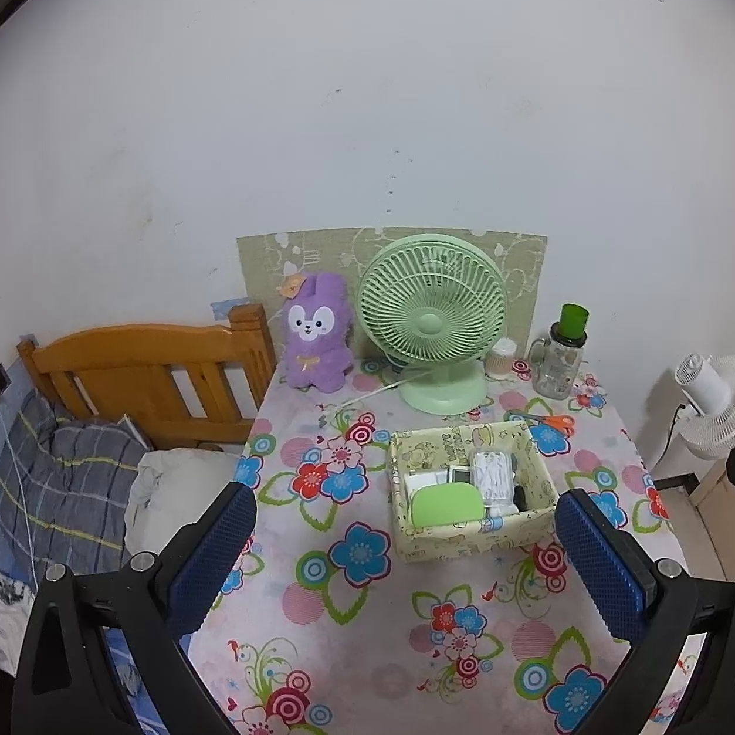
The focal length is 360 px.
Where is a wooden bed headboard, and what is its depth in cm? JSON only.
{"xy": [147, 378], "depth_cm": 76.1}
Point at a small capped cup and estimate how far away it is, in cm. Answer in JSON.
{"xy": [502, 358], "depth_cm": 69.7}
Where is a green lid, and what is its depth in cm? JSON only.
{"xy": [573, 321], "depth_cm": 57.7}
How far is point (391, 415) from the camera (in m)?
0.648
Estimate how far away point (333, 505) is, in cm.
50.2
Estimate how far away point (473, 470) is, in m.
0.493
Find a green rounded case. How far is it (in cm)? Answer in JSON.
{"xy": [447, 504], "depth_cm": 43.7}
